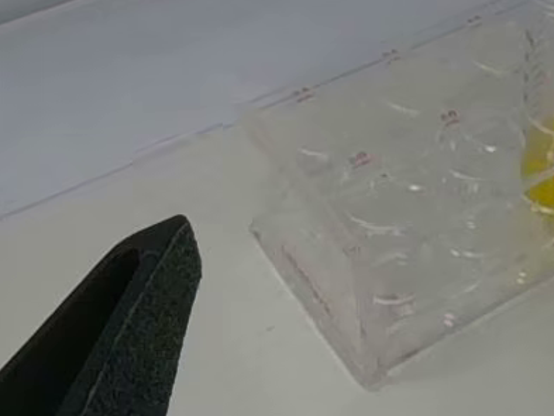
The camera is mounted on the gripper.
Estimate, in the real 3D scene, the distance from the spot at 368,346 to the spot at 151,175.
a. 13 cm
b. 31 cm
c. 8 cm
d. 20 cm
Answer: a.
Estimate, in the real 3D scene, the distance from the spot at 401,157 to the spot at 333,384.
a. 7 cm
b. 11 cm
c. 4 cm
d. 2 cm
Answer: b.
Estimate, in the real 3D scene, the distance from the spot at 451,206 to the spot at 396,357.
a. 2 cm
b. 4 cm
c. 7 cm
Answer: c.
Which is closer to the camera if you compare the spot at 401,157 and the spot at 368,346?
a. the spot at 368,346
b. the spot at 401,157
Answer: a.
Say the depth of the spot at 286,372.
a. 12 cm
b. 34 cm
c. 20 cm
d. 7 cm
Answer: b.
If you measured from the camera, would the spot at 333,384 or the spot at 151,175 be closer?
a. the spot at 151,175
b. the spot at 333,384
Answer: b.
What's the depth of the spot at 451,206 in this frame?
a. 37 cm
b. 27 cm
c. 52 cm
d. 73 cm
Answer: a.
